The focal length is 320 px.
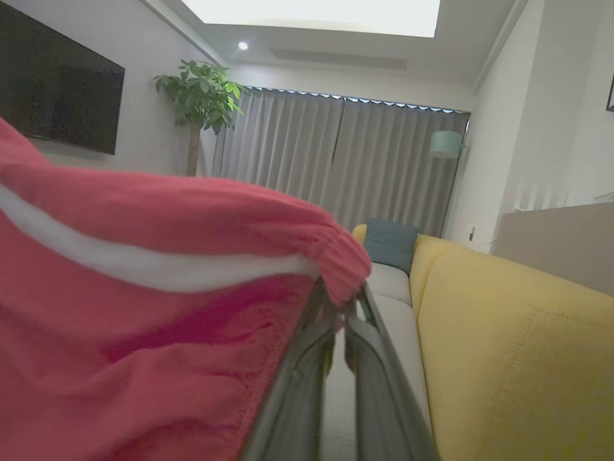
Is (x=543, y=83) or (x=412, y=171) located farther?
(x=412, y=171)

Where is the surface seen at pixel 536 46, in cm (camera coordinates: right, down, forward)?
(120.0, -97.1, 158.3)

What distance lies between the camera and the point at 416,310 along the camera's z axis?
4.867 ft

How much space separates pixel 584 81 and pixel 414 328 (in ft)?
5.106

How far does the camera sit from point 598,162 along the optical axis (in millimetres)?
1248

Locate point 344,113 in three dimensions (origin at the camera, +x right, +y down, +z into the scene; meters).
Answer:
(0.451, -1.392, 3.840)

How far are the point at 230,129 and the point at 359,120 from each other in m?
1.640

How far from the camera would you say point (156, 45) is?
3131 mm

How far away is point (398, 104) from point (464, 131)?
80.3cm

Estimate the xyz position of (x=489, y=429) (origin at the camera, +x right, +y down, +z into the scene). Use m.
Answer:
(0.282, 0.309, 0.435)

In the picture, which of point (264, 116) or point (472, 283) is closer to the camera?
point (472, 283)

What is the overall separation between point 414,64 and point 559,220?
2981 millimetres

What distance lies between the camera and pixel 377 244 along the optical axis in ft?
8.966

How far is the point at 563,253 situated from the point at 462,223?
5.602ft

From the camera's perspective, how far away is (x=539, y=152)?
1.556m

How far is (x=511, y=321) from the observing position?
1.528ft

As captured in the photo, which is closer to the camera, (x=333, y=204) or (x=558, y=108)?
(x=558, y=108)

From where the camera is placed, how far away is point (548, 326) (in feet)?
1.378

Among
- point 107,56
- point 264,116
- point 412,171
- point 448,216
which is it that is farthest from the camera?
point 264,116

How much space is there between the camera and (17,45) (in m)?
2.055

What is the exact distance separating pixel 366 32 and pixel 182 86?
183.5 centimetres

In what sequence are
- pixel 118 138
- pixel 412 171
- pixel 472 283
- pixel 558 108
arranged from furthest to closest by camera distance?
pixel 412 171
pixel 118 138
pixel 558 108
pixel 472 283

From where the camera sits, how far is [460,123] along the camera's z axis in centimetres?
348.1
